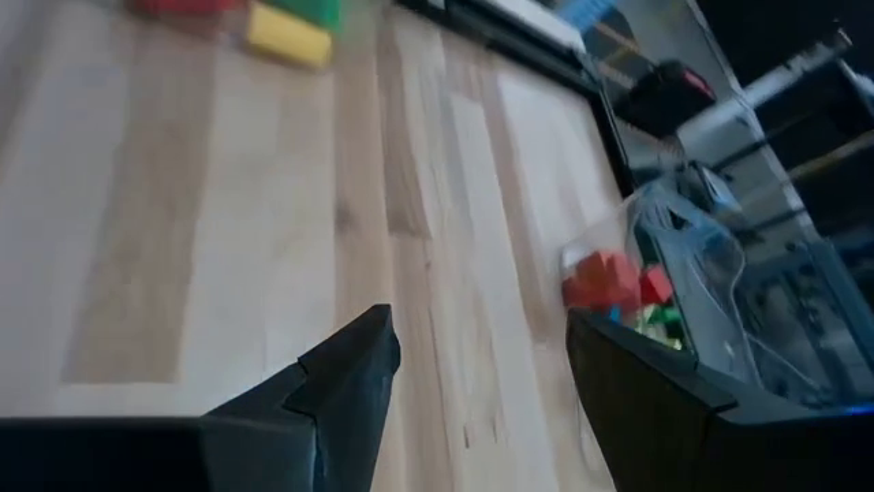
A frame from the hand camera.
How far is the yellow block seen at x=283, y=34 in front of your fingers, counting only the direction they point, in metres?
0.279 m
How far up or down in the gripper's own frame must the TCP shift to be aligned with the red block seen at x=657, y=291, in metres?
down 0.129 m
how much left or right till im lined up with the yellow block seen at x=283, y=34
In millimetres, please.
left 133 mm
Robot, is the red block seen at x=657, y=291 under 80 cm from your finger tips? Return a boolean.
true
